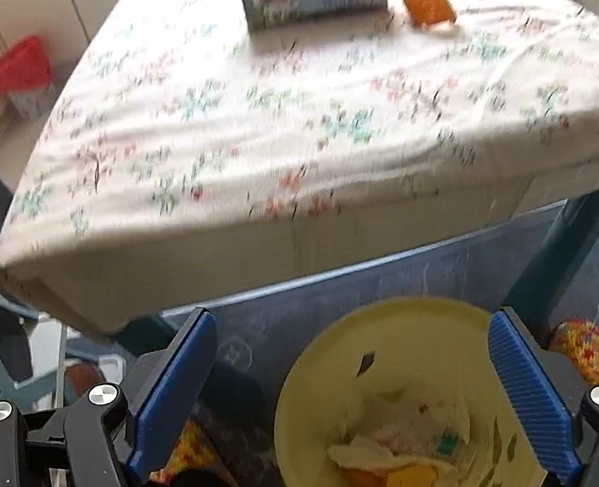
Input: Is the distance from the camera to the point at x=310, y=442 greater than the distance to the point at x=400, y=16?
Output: yes
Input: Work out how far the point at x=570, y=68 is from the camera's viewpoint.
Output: 20.7 centimeters
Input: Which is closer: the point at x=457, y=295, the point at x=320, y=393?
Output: the point at x=320, y=393
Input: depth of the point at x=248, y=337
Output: 61.5 centimeters
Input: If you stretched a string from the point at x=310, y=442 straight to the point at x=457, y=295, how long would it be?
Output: 34.9 centimeters
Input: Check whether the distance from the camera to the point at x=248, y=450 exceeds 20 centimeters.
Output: yes
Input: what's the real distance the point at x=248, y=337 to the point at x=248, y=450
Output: 17.8 centimeters
